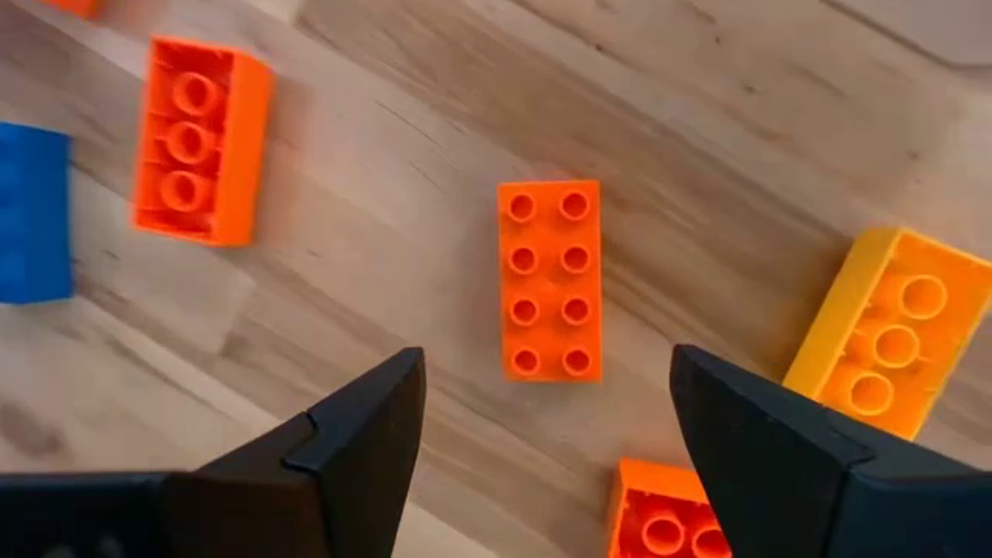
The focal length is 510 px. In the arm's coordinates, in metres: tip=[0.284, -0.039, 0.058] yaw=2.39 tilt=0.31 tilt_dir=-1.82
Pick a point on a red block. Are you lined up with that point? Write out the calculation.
Red block: at (549, 279)
Spot straight below the gripper: (561, 326)
Offset right in the image ≈ -0.004 m
Offset up in the image ≈ 0.014 m
Image right, in the arm's axes = (cos(yaw), sin(yaw)) = (cos(2.39), sin(2.39)) = (-0.731, 0.683)
Image up, in the arm's axes = (-sin(yaw), cos(yaw)) = (-0.683, -0.731)
Move = offset right × image right + offset up × image up = -0.004 × (-0.731, 0.683) + 0.014 × (-0.683, -0.731) = (-0.007, -0.013) m
New position = tip + move = (0.284, -0.039) + (-0.007, -0.013) = (0.277, -0.052) m
Distance to move = √((-0.007)² + (-0.013)²) = 0.015 m
Lined up (within 0.02 m)? 0.015 < 0.02, so yes
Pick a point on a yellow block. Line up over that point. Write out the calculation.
Yellow block: at (876, 335)
Spot straight below the gripper: (561, 326)
Offset right in the image ≈ 0.094 m
Offset up in the image ≈ -0.001 m
Image right, in the arm's axes = (cos(yaw), sin(yaw)) = (cos(2.39), sin(2.39)) = (-0.731, 0.683)
Image up, in the arm's axes = (-sin(yaw), cos(yaw)) = (-0.683, -0.731)
Move = offset right × image right + offset up × image up = 0.094 × (-0.731, 0.683) + (-0.001) × (-0.683, -0.731) = (-0.068, 0.065) m
New position = tip + move = (0.284, -0.039) + (-0.068, 0.065) = (0.216, 0.026) m
Distance to move = √((-0.068)² + 0.065²) = 0.094 m
Lined up already (within 0.02 m)? 0.094 ≥ 0.02, so no
